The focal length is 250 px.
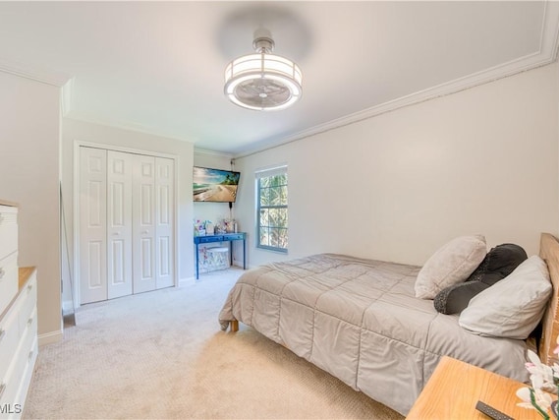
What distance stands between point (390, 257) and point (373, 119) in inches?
65.6

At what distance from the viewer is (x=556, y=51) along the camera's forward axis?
197cm

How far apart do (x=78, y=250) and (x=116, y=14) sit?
2807 mm

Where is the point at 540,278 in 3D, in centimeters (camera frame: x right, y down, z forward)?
(115, 30, 117)

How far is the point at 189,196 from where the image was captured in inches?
162

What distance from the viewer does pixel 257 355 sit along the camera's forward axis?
2.10m

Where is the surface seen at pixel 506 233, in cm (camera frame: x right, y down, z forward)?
(197, 21, 228)

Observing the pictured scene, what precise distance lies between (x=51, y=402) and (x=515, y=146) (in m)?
3.92

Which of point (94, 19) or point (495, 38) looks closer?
point (94, 19)

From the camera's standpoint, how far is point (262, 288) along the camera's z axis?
2.21 metres

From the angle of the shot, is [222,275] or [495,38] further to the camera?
[222,275]

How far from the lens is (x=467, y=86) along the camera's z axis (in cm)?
241

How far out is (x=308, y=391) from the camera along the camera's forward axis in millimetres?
1698

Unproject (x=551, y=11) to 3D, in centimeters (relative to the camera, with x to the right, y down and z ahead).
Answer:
(166, -122, 161)

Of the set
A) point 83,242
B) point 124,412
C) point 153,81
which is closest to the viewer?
point 124,412

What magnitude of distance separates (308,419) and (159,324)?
187 cm

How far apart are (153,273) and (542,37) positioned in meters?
4.76

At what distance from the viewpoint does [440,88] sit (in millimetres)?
2527

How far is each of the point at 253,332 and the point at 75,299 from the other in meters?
2.36

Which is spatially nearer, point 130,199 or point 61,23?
point 61,23

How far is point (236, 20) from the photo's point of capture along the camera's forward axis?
5.26ft

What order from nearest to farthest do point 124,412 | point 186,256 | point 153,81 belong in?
1. point 124,412
2. point 153,81
3. point 186,256

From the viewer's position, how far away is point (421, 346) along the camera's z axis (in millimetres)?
1350
